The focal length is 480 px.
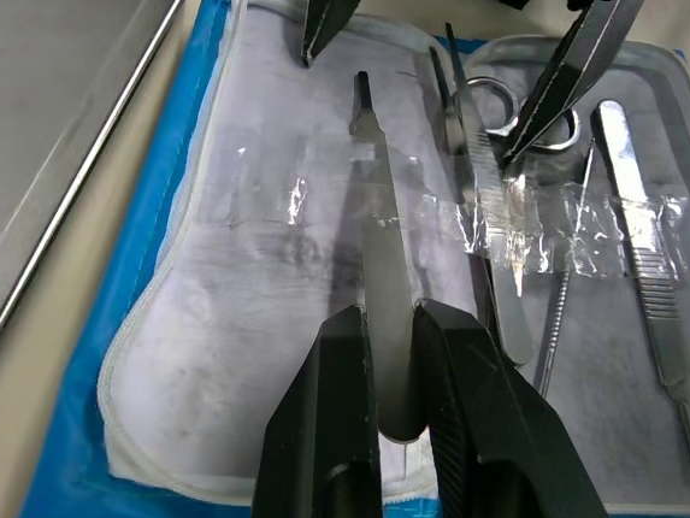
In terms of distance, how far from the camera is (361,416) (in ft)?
0.207

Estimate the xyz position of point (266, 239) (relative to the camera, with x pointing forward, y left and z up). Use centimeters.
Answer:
(12.7, 2.1, 0.5)

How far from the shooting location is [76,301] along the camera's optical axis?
12.6 centimetres

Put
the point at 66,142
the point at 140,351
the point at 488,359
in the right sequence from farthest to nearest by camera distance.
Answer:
1. the point at 66,142
2. the point at 140,351
3. the point at 488,359

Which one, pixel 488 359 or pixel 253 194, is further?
pixel 253 194

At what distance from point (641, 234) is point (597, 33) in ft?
0.194

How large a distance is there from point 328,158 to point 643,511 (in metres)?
0.119

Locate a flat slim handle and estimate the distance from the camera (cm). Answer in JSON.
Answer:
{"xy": [370, 209], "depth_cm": 12.6}

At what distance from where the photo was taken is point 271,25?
0.173 meters

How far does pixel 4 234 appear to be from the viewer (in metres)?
0.135

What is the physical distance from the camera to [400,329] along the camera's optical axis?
94 millimetres

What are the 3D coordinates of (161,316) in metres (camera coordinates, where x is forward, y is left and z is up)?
(0.116, 0.045, -0.014)

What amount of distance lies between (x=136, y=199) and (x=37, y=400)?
58 mm

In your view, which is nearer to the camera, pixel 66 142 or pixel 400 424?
pixel 400 424

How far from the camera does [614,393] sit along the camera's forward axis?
11.4cm

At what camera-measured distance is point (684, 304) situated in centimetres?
12.3

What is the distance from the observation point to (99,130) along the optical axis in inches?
5.98

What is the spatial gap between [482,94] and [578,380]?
101 mm
